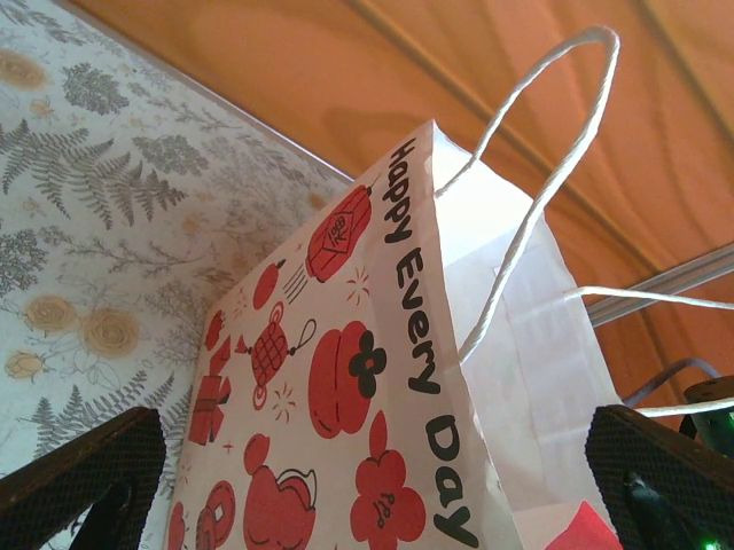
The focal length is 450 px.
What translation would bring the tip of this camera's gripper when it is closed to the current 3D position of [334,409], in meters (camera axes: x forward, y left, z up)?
(0.115, 0.018, -0.031)

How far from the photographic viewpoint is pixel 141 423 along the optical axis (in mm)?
88

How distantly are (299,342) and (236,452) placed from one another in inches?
3.09

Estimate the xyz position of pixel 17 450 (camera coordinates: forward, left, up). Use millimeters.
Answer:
(270, 213, -108)

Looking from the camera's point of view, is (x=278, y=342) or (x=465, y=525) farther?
(x=278, y=342)

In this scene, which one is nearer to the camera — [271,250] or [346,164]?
[271,250]

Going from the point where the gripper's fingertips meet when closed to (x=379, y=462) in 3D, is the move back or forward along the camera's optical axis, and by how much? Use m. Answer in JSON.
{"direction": "forward", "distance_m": 0.085}

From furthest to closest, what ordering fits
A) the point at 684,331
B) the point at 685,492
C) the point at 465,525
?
the point at 684,331
the point at 465,525
the point at 685,492

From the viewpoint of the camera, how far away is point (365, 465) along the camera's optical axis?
18.6 centimetres

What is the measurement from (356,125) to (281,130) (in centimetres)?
10.3

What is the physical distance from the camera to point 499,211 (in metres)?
0.29

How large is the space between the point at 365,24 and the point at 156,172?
0.29 metres

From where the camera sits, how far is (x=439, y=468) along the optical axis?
0.512 ft

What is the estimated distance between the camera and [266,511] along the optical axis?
22.3 cm

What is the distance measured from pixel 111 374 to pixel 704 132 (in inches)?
30.24

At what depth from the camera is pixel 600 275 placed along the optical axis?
0.88m

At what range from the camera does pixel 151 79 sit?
0.48 meters

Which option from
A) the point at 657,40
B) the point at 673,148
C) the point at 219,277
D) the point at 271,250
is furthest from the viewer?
the point at 673,148

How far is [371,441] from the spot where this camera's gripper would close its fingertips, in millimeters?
99

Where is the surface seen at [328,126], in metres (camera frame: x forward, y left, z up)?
(0.617, 0.054, 0.203)

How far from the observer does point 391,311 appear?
197mm

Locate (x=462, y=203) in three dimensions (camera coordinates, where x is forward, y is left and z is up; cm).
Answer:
(27.8, -5.9, 4.4)

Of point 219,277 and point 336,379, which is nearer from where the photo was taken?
point 336,379

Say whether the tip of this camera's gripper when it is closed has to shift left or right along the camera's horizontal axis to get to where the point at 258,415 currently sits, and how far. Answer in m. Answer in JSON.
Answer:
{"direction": "left", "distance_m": 0.065}

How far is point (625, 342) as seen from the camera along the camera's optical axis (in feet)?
2.93

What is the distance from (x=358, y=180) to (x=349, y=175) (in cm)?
42.5

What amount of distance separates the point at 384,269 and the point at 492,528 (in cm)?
11.3
